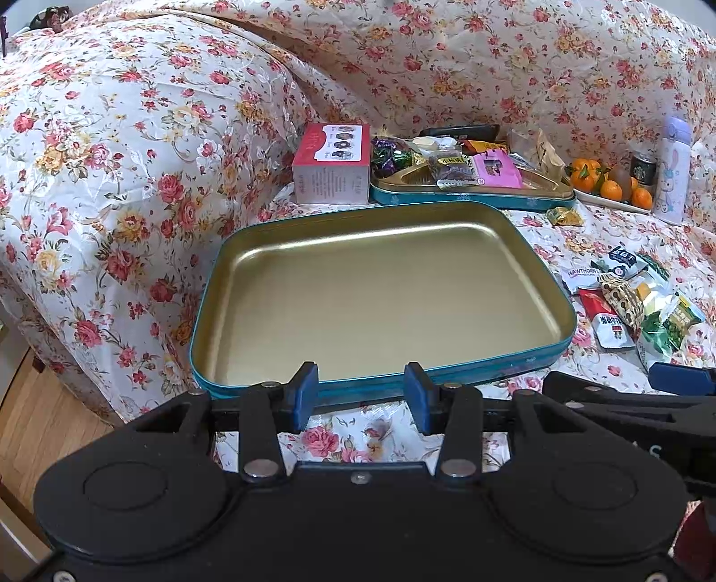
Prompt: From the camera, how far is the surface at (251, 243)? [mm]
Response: 362

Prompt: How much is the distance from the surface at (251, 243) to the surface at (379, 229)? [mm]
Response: 147

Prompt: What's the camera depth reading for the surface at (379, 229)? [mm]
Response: 380

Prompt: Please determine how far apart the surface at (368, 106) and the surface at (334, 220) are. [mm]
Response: 278

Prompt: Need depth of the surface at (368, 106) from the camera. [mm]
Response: 507

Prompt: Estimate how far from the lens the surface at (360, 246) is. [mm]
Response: 369

